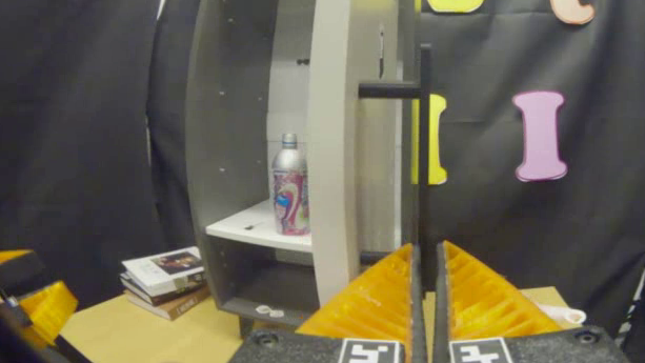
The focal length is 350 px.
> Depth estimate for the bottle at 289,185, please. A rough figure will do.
572 mm
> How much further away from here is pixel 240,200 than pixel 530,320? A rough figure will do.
683 mm
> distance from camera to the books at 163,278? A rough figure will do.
826 mm
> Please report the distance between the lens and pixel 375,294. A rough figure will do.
113 mm
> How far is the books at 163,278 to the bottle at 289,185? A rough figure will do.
562 mm
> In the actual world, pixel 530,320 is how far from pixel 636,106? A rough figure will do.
1087 mm
